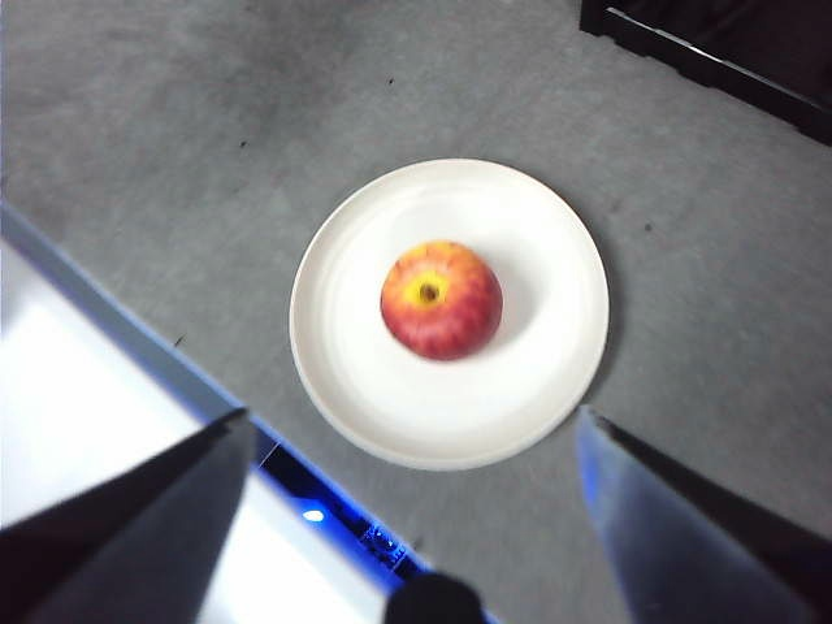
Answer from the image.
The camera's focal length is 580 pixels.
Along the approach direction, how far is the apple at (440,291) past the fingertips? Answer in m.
0.191

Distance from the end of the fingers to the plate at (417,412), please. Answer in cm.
23.4

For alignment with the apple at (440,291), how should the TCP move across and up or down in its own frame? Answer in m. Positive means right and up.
0.008, -0.036

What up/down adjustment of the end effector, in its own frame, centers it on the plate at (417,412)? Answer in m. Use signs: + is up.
-0.119

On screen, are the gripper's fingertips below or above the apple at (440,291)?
below

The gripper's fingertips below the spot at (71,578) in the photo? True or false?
false

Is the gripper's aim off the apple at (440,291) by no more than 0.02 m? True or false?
false

